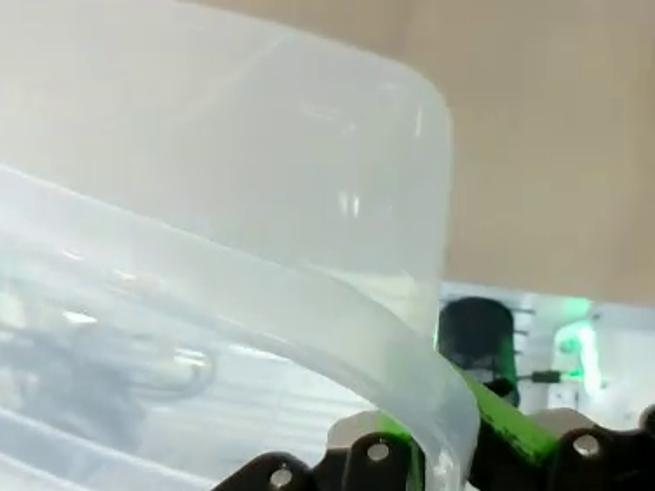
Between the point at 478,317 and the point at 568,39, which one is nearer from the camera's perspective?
the point at 568,39

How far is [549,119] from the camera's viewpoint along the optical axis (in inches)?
12.83

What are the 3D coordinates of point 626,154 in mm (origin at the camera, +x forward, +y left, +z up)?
(329, -169, 52)

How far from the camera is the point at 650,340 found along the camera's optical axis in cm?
52.4

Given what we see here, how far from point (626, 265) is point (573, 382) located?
8.58 inches

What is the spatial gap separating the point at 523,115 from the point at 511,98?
12 millimetres

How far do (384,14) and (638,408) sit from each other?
38.3cm

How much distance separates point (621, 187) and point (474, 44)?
125 mm

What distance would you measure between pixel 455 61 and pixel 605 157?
4.10 inches

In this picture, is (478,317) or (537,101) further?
(478,317)

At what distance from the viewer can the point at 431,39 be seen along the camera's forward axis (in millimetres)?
312

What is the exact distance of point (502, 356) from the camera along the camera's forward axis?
1.823 ft

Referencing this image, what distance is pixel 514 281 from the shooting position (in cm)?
39.9

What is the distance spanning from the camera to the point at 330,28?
1.039 ft

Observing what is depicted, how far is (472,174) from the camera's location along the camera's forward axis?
35.6 cm

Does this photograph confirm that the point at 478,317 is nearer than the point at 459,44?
No

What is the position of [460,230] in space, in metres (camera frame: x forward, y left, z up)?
(0.382, -0.082, 0.009)

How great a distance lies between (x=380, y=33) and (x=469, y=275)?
0.170 meters

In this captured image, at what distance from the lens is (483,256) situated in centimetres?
39.1

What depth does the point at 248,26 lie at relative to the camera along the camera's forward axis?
317mm

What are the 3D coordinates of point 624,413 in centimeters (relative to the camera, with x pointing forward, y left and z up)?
(47.9, -24.7, -14.5)
